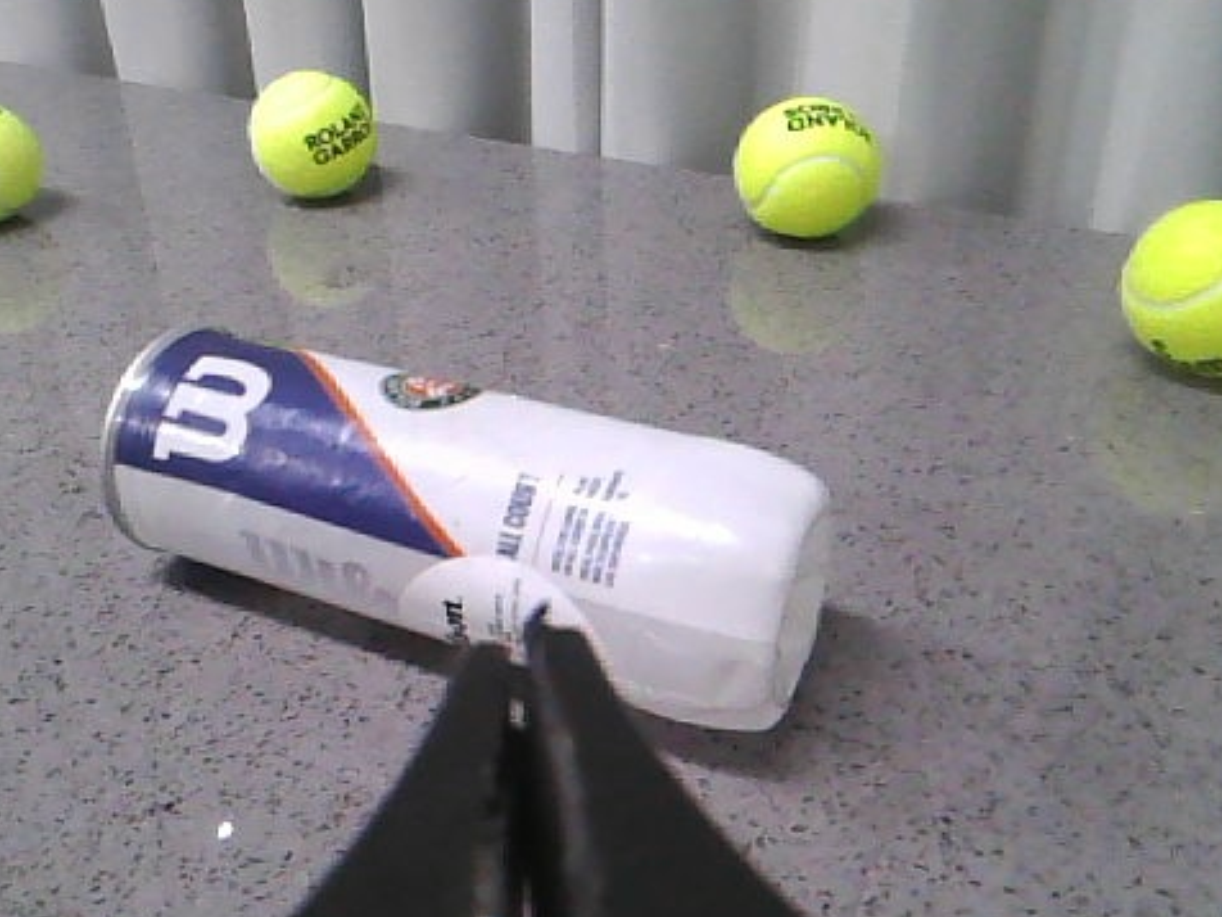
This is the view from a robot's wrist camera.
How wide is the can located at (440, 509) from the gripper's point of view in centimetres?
roughly 6.9 cm
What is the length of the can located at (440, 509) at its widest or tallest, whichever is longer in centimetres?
roughly 21.0 cm
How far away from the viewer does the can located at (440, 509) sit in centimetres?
roughly 33.0 cm
